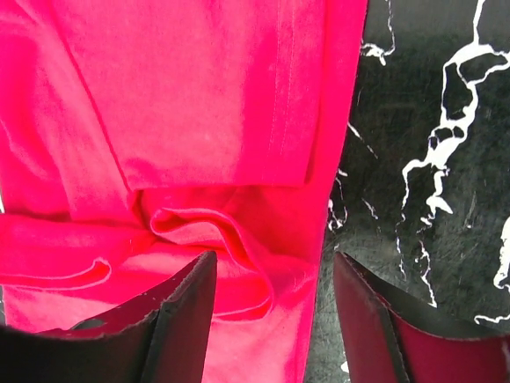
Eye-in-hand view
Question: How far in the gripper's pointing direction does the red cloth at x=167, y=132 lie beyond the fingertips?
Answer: 3.2 in

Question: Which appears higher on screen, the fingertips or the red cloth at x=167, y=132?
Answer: the red cloth at x=167, y=132

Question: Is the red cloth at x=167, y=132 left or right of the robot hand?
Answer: left

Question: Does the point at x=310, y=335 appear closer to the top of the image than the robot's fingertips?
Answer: no

